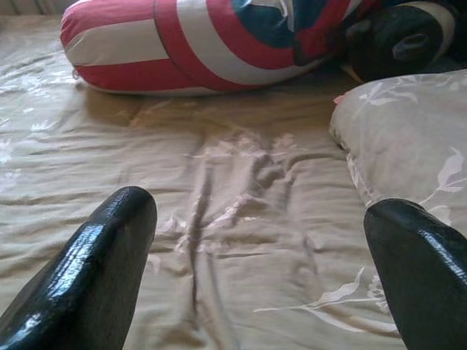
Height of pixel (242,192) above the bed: 0.0 cm
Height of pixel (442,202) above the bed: 9.9 cm
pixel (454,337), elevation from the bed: 27.9 cm
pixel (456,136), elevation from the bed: 11.0 cm
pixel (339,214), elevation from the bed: 0.0 cm
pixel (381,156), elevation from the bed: 6.7 cm
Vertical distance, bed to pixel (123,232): 28.9 cm
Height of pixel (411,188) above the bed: 7.6 cm
